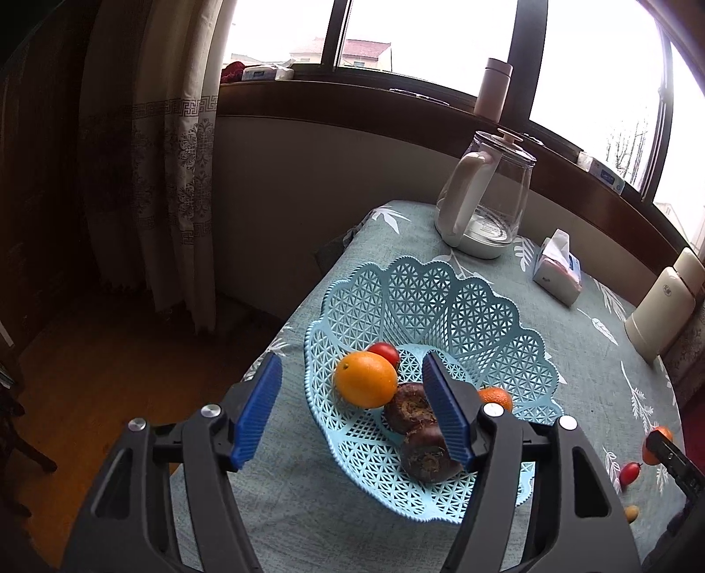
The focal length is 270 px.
Operator: Taking depth into account, what's the distance between the surface at (273, 312) and the surface at (398, 362)? Use a full sentence.
Robot: Going straight from the surface at (273, 312) to the surface at (398, 362) covers 90.9 cm.
Operator: Taking depth into account, what's the distance between the surface at (527, 216) and the surface at (333, 231)? Use a full sentence.
Robot: Going straight from the surface at (527, 216) to the surface at (333, 231) covers 52.5 cm.
Operator: Taking depth into account, what's the distance between the surface at (525, 381) and the surface at (225, 116)? Use a full sentence.
Robot: Going straight from the surface at (525, 381) to the surface at (225, 116) covers 94.0 cm.
